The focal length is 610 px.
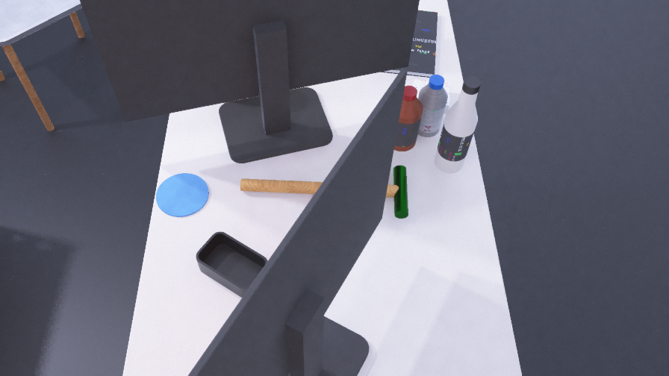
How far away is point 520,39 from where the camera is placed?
9.106ft

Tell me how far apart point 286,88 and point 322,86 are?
0.206 metres

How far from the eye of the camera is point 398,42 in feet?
3.988

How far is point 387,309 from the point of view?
42.28 inches

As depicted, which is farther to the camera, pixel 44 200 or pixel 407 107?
pixel 44 200

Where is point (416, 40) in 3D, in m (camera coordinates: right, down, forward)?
(0.195, -0.353, 1.462)

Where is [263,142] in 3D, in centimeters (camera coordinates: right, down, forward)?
(-14.8, -9.4, 127.0)

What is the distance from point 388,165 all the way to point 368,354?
1.083 feet

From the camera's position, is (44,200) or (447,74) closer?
(447,74)

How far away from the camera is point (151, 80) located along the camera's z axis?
3.643ft

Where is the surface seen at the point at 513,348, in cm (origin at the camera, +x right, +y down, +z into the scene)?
(30.4, 27.2, 104.0)

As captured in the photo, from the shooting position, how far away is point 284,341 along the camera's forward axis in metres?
0.795

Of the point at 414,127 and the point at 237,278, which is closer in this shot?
the point at 237,278

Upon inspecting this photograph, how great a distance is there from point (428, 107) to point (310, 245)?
608 millimetres

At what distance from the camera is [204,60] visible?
1.107m

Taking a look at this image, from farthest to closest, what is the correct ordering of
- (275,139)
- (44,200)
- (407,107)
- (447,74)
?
1. (44,200)
2. (447,74)
3. (275,139)
4. (407,107)

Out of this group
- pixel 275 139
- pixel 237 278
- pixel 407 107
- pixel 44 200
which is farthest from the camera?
pixel 44 200

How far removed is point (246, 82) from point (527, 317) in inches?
51.18

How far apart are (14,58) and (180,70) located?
4.224 ft

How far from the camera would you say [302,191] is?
1.194 metres

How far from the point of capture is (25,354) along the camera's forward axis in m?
1.875

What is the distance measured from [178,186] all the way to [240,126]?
0.187 meters

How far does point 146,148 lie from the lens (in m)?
2.352
